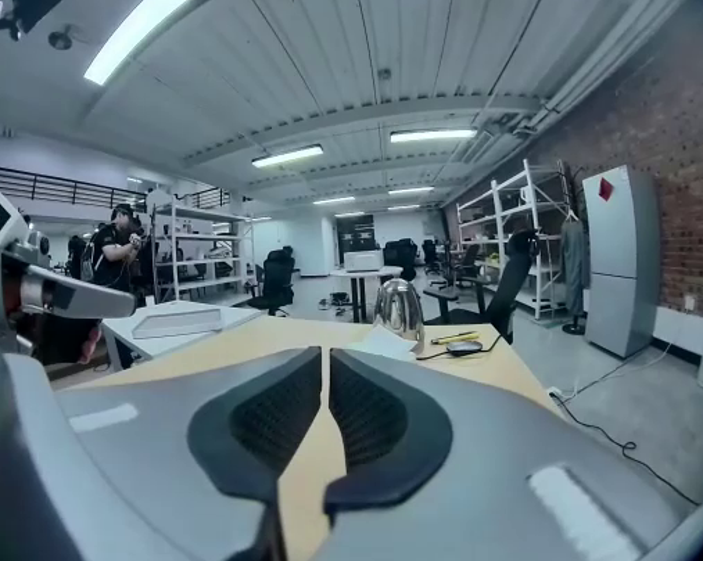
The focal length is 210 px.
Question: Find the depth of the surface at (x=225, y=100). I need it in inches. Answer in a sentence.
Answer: The camera sees the surface at (x=225, y=100) at a depth of 61.7 inches.

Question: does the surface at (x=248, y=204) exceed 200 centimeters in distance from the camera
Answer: Yep.

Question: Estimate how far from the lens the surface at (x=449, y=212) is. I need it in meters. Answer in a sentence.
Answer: Relative to the camera, the surface at (x=449, y=212) sits at a depth of 4.734 meters.

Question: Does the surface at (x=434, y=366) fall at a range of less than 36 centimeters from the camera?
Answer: Nope.

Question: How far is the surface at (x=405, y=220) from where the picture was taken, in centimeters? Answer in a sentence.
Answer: From the viewpoint of this photo, the surface at (x=405, y=220) is 527.5 centimeters away.

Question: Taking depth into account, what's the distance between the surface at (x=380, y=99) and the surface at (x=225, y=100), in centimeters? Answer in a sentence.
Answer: As the crow flies, the surface at (x=380, y=99) to the surface at (x=225, y=100) is 185.9 centimeters.

